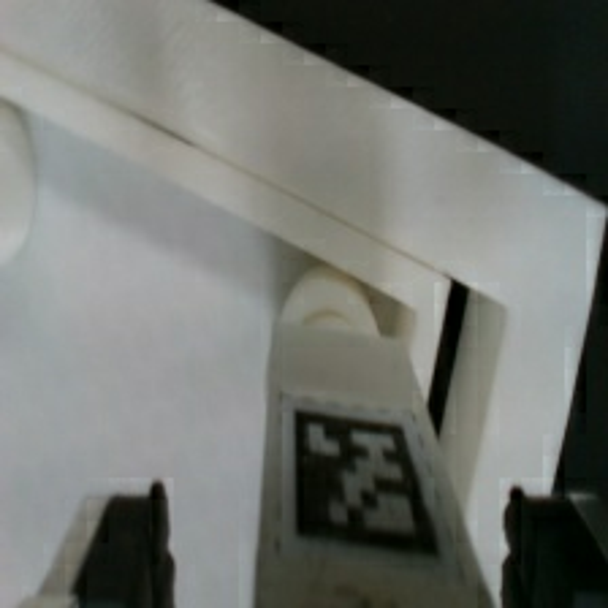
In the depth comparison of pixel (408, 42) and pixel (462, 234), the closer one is pixel (462, 234).
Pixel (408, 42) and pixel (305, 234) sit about 51 millimetres from each other.
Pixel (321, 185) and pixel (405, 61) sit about 42 millimetres from each other.
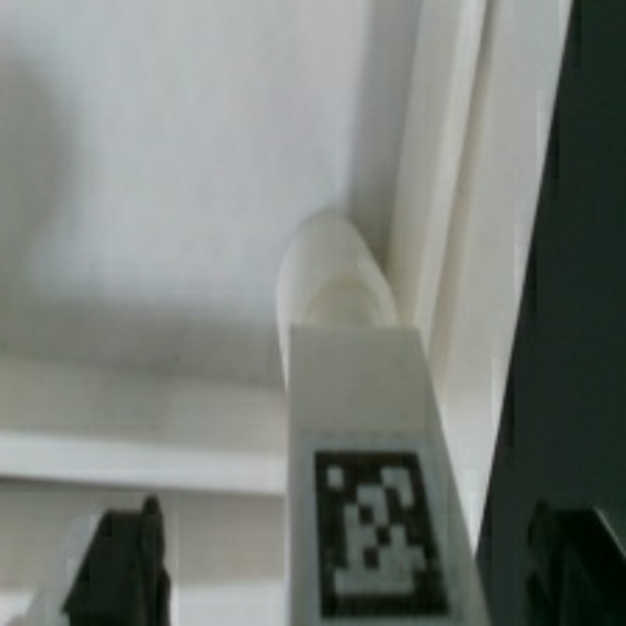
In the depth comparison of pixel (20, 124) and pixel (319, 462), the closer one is pixel (319, 462).
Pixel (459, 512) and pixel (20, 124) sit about 121 millimetres from each other.
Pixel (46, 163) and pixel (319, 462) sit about 92 millimetres from each other.
